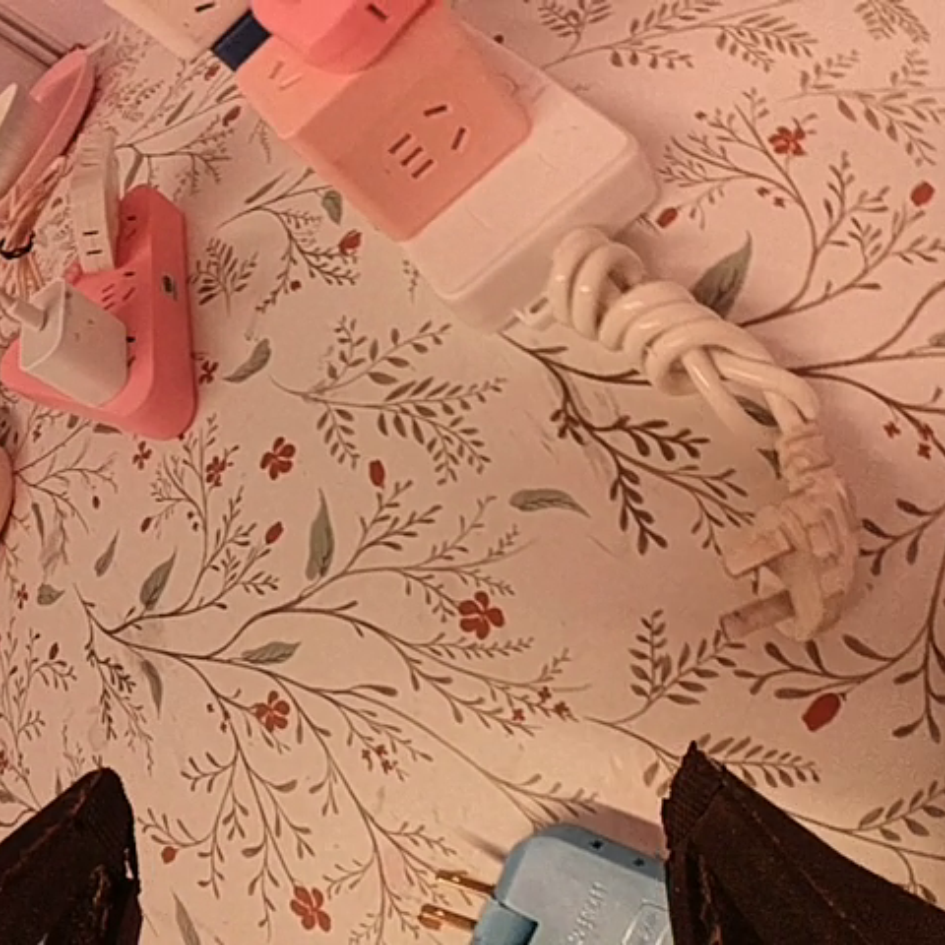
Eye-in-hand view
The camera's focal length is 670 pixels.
Query: In the image, which direction should the pink socket cube at (402, 132) be nudged to increase its distance from the white plug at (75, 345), right or left?
Result: right
Query: If the white plug and the pink socket cube at (402, 132) are sorted by x with reverse=True, which ends up last, the pink socket cube at (402, 132) or the white plug?
Result: the white plug
